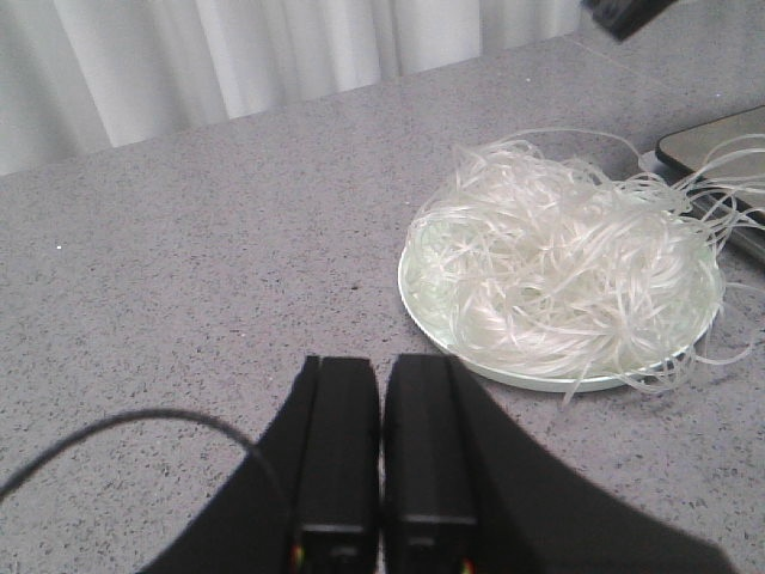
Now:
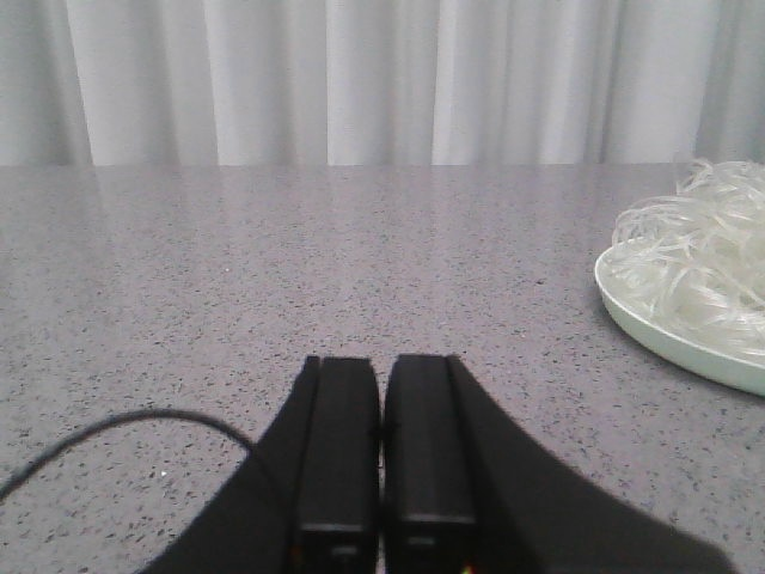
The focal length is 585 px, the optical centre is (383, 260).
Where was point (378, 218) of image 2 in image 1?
[182, 226]
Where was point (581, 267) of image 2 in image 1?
[390, 252]
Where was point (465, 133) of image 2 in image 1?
[253, 75]
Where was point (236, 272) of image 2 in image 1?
[37, 364]
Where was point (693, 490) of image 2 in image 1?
hidden
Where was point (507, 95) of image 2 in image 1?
[286, 21]
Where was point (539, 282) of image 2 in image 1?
[355, 288]
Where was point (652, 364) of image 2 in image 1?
hidden
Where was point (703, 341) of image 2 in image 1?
[493, 362]
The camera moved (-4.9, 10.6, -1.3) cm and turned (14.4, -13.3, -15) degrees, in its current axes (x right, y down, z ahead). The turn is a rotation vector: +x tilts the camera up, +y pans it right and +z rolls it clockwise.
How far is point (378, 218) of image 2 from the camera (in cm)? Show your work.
In image 1: (182, 226)
Lens distortion: small
With the camera's turn undone = (182, 226) rotated by (-14.4, 13.3, 15) degrees = (319, 340)
Parallax in y = 340 - 218 = 122 px
Pixels from centre = 340 - 260 = 80 px
Depth = (focal length * move down - pixels from centre * move ahead) / parallax = (585 * 10.6 - 80 * (-1.3)) / 122 = (6201 - (-104)) / 122 = 6305 / 122 = 51.7 cm
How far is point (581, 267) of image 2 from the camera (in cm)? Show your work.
In image 1: (390, 252)
Lens distortion: small
With the camera's turn undone = (390, 252) rotated by (-14.4, 13.3, 15) degrees = (512, 424)
Parallax in y = 424 - 267 = 157 px
Pixels from centre = 424 - 260 = 164 px
Depth = (focal length * move down - pixels from centre * move ahead) / parallax = (585 * 10.6 - 164 * (-1.3)) / 157 = (6201 - (-213.2)) / 157 = 6414.2 / 157 = 40.9 cm
